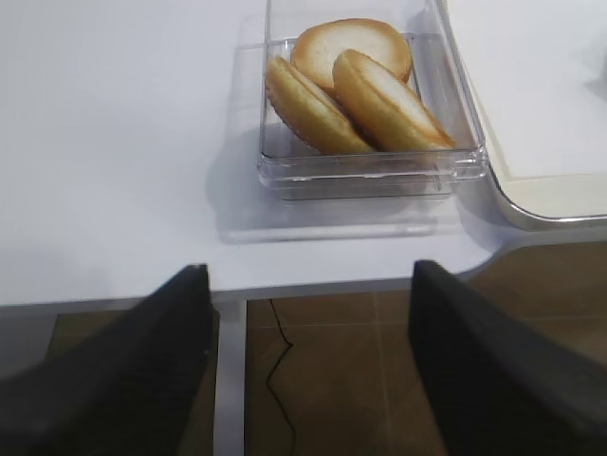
**Question:** I need to point straight at the bun at (302, 104). How much left/right, how much up/down?
(A) left by 0.1 centimetres, up by 2.8 centimetres
(B) left by 0.1 centimetres, down by 2.8 centimetres
**Answer:** A

**Question:** how far in front of the tool tip is the bun at (302, 104), along the approach
(A) 22.9 centimetres
(B) 32.6 centimetres
(C) 16.1 centimetres
(D) 11.3 centimetres
**Answer:** C

